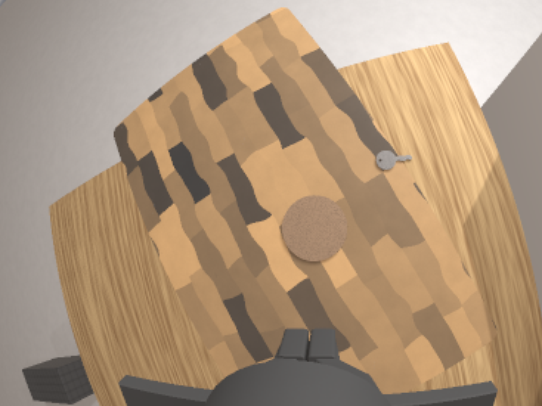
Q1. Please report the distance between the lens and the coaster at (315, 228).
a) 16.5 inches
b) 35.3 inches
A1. a

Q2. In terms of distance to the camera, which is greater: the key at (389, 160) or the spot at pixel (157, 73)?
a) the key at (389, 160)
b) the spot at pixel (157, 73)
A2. b

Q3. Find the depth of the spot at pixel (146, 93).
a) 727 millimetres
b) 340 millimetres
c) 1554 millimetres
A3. c

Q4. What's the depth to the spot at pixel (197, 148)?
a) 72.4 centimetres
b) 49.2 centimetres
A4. b

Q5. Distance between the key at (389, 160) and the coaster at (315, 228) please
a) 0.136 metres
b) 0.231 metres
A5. a

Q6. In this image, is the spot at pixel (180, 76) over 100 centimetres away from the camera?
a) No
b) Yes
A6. a

